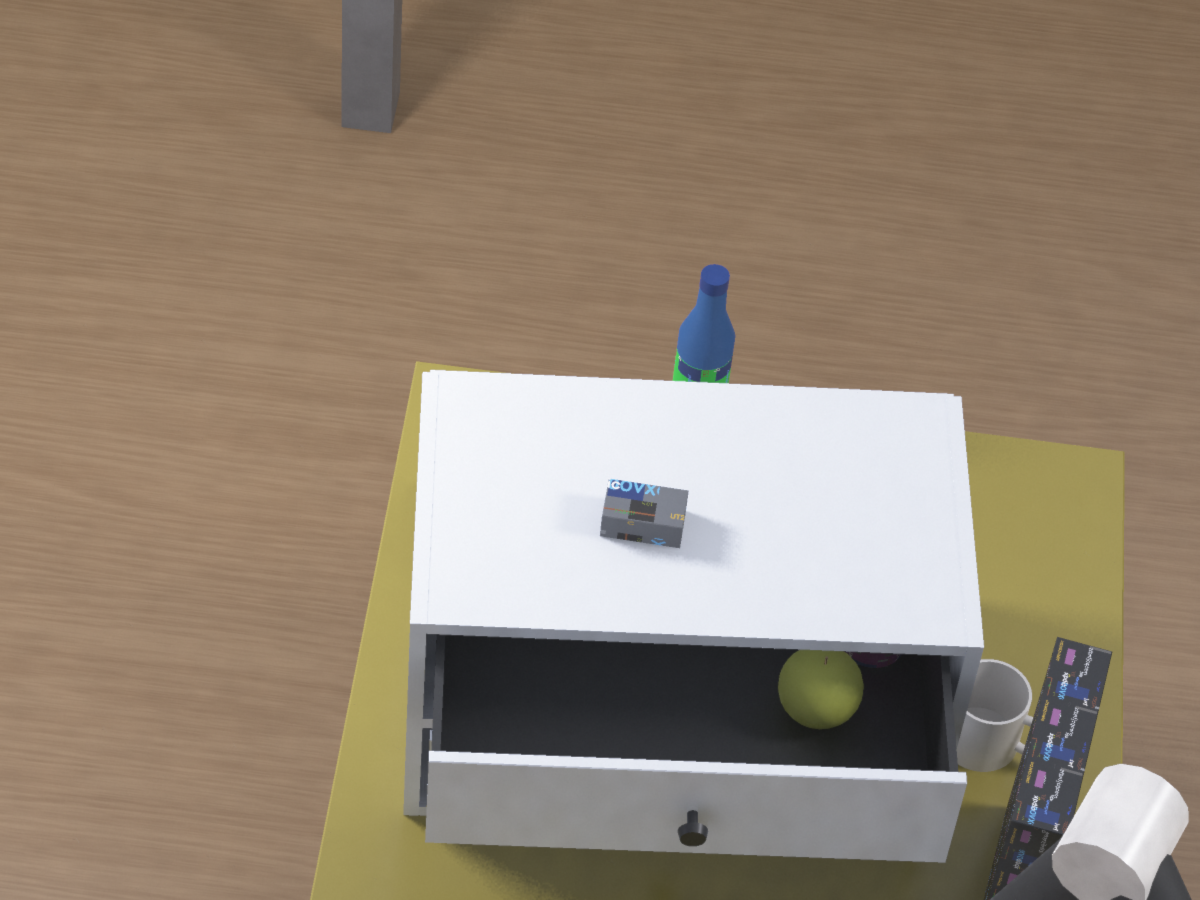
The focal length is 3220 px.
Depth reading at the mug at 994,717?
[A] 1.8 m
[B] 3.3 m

[B]

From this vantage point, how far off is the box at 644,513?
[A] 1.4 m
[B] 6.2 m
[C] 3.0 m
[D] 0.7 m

[C]

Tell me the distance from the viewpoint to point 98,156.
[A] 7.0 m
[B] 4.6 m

[B]

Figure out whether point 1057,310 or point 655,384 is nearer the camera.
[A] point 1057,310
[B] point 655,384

[B]

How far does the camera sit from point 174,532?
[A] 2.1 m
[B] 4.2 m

[B]

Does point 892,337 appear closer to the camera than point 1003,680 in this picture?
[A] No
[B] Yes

[A]

